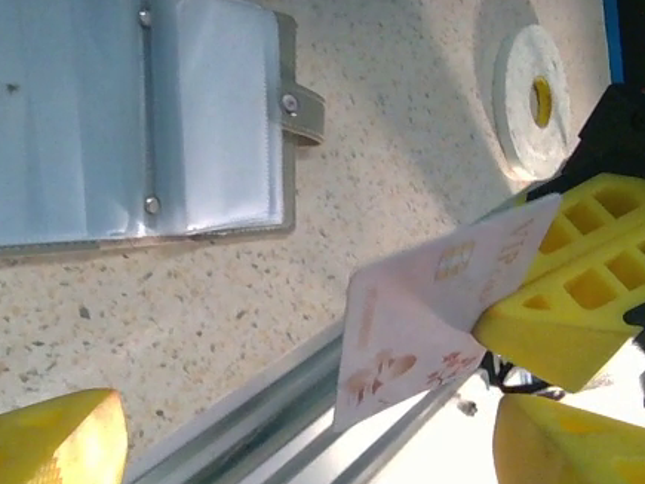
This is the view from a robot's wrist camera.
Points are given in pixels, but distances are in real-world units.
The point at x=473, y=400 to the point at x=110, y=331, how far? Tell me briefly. ~11.4 inches
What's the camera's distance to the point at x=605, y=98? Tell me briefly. 7.8 inches from the camera.
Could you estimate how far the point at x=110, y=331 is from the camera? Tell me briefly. The depth is 8.5 inches.
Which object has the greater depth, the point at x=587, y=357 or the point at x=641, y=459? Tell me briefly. The point at x=587, y=357, it's more distant.
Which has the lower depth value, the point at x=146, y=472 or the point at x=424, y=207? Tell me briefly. Closer: the point at x=146, y=472
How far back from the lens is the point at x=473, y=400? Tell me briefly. Estimated at 16.7 inches.
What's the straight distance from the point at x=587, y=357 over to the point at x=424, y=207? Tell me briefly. Close to 8.4 inches.
